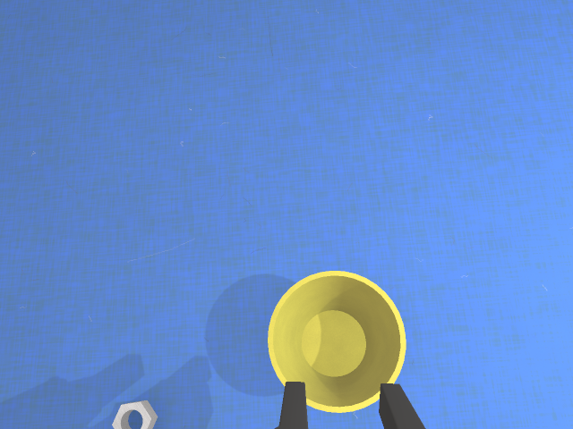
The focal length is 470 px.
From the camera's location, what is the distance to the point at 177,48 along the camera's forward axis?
1.467 ft

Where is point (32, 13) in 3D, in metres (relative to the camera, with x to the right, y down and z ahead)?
(-0.258, -0.205, 0.474)

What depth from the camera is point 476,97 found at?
0.406m

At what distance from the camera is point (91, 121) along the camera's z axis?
432 mm

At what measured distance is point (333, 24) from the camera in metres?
0.441

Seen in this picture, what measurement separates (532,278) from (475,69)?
7.42 inches

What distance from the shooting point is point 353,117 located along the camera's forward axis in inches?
16.17

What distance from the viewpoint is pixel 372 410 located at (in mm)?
341

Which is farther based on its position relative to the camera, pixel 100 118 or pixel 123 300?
pixel 100 118

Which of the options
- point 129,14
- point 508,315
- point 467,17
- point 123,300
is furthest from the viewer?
point 129,14

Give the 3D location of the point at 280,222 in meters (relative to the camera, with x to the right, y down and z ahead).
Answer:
(-0.005, 0.006, 0.388)

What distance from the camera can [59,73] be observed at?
1.476 feet

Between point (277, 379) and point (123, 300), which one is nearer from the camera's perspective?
point (277, 379)

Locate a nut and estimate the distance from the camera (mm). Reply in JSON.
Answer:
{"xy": [139, 407], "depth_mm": 342}

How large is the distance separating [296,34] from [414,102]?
0.425 feet

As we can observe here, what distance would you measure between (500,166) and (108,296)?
0.341 m

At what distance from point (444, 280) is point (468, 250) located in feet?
0.102

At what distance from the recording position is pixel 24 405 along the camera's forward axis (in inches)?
14.26

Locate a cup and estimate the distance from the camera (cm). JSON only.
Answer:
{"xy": [337, 340], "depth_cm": 35.3}
